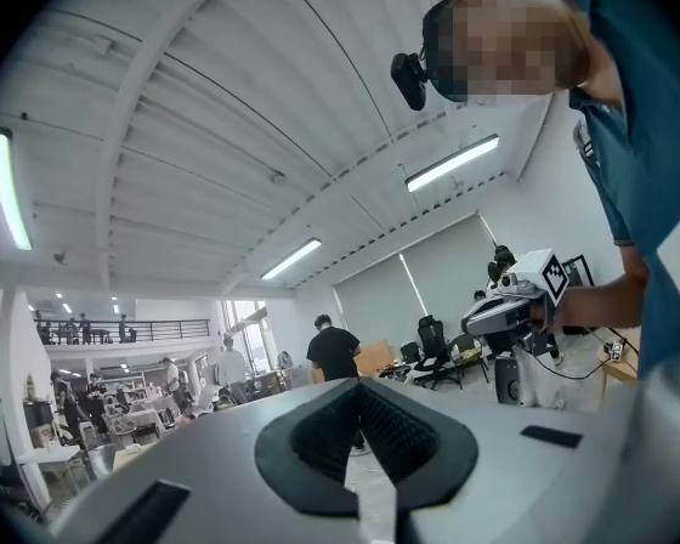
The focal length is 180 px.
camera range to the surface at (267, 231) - 233.4 cm
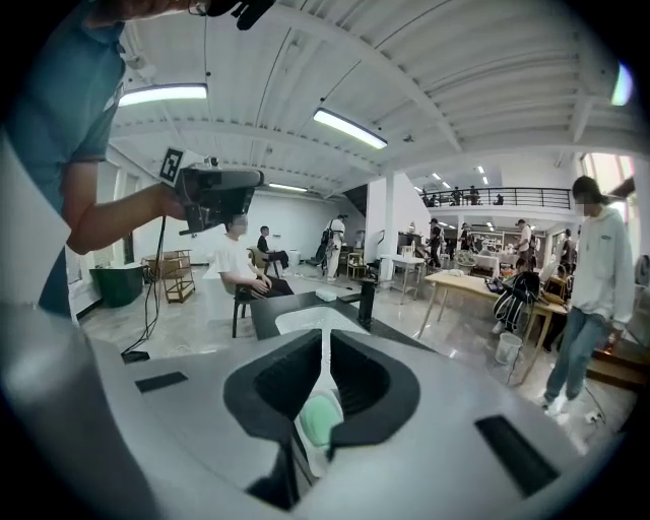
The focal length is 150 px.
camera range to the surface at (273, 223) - 531.3 cm
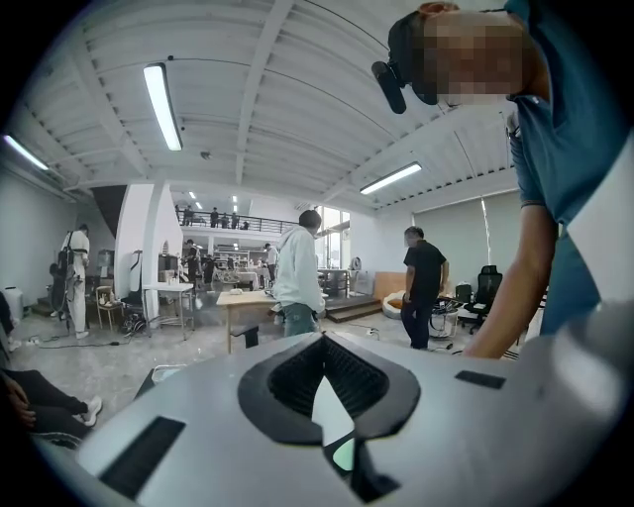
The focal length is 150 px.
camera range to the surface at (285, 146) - 188.3 cm
